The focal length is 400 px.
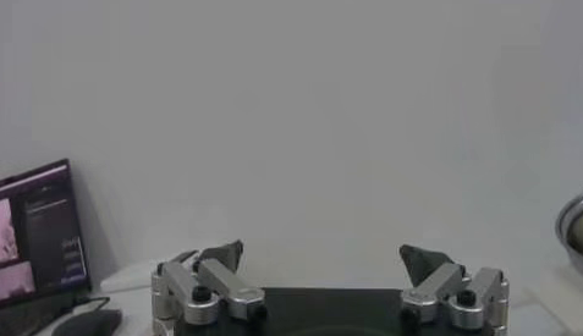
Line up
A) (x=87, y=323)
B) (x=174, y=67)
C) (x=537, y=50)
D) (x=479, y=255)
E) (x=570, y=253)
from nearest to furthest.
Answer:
1. (x=570, y=253)
2. (x=87, y=323)
3. (x=537, y=50)
4. (x=479, y=255)
5. (x=174, y=67)

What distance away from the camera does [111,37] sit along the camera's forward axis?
28.75 inches

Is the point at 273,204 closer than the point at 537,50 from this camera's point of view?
No

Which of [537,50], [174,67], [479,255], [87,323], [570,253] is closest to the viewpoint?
[570,253]

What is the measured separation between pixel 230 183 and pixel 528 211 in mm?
487

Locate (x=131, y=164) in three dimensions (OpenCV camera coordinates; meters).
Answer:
(-0.297, -0.007, 0.757)

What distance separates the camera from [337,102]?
0.65 meters

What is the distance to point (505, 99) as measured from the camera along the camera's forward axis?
0.58 meters

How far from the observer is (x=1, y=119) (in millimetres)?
811

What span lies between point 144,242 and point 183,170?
165 mm

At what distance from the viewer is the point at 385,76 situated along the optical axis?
623mm

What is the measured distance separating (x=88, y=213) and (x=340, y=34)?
580 millimetres

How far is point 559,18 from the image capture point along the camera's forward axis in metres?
0.55

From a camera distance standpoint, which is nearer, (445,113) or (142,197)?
(445,113)

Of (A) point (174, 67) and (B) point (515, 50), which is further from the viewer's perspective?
(A) point (174, 67)

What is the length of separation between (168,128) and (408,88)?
16.67 inches

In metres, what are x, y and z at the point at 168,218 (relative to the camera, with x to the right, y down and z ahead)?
(-0.227, 0.092, 0.755)

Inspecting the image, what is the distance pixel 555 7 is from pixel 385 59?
249 millimetres

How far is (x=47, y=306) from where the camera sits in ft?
2.34

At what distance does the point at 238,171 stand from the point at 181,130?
12.9cm

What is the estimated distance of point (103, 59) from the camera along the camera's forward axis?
741 millimetres

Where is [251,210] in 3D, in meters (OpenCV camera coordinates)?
(-0.070, 0.074, 0.714)

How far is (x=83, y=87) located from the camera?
2.489ft
